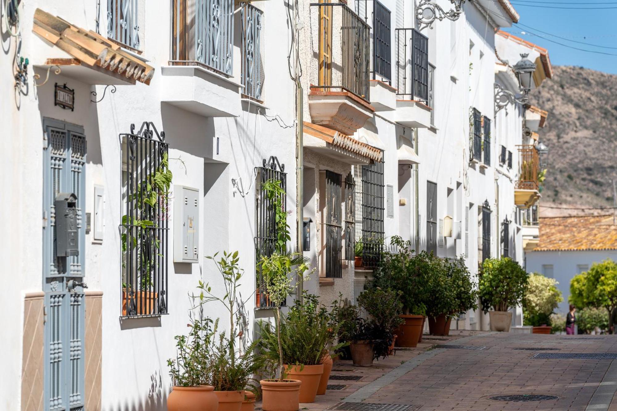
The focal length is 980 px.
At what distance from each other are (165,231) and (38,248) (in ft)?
8.08

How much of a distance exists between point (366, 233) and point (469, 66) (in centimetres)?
1003

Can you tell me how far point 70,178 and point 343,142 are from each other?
6.94 m

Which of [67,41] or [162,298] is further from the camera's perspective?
[162,298]

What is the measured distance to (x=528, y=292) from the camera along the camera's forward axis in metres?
34.9

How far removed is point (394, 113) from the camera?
19.2 metres

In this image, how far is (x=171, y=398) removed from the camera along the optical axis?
30.5 feet

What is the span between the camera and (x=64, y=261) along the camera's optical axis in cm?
774

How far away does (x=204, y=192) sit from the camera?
11477 millimetres

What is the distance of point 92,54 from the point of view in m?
7.36

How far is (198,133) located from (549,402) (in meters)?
5.18

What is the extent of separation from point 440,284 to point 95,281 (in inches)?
455

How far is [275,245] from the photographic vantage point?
12.9 m

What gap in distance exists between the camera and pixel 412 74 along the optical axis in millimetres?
19562

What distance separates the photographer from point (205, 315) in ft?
36.2

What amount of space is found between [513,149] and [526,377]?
71.6ft

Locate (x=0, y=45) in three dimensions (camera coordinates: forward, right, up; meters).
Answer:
(6.87, -2.16, 1.13)

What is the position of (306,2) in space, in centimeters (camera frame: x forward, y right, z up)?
(1430, -3, 297)

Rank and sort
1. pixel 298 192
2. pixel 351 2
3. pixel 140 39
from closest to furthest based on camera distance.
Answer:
pixel 140 39 → pixel 298 192 → pixel 351 2

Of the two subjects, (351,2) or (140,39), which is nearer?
(140,39)

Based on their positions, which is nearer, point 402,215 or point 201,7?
point 201,7

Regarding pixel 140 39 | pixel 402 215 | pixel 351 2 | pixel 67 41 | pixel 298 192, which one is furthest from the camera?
pixel 402 215

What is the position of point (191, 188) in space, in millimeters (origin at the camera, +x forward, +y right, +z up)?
(10273, -1228, 178)
